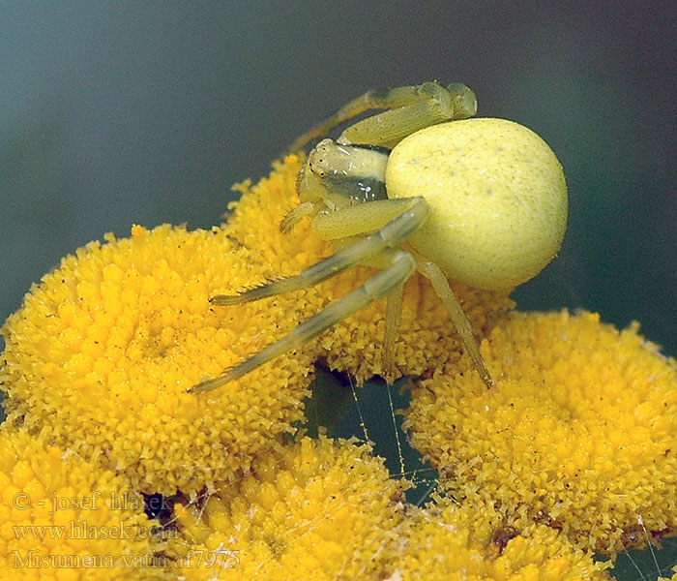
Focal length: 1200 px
how wide the yellow crab spider near (420, 210) is?
about 11 mm
Camera distance of the yellow flower head near (368, 321)?
about 43 mm
Tell me how far it is between the yellow flower head near (368, 321) and the yellow crab spider near (420, 210).
about 4 mm
